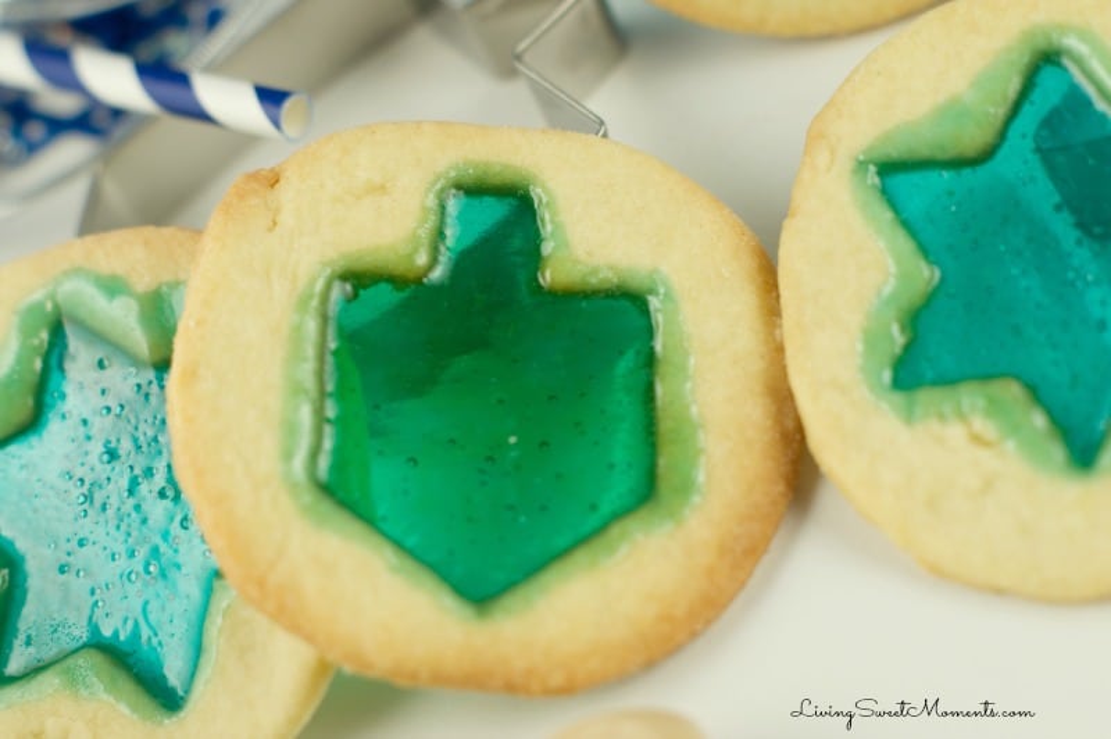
breadth of the round sugar cookie at pixel (481, 402) - 3.0 inches.
the teal candy center at pixel (488, 404) grasp width - 1.5 inches.
